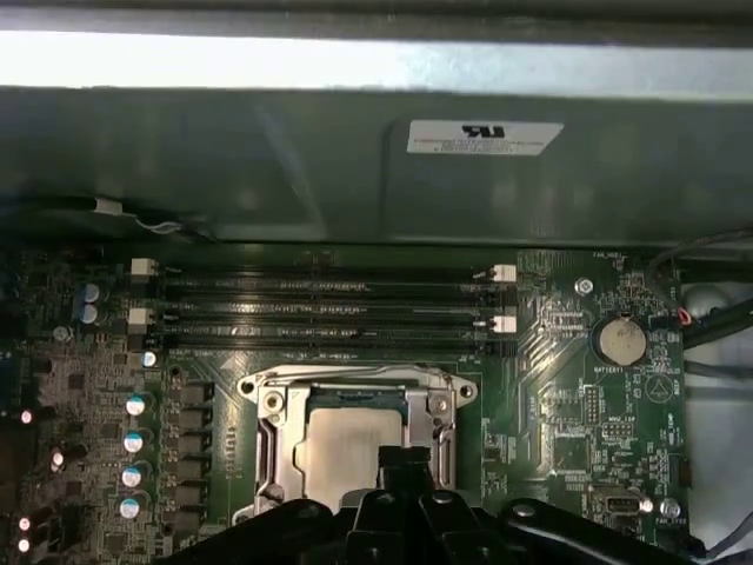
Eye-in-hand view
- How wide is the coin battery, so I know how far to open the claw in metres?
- Around 0.021m
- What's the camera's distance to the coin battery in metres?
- Around 0.197m
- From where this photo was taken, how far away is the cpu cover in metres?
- Around 0.198m
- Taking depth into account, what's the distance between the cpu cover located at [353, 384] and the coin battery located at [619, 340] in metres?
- Around 0.114m
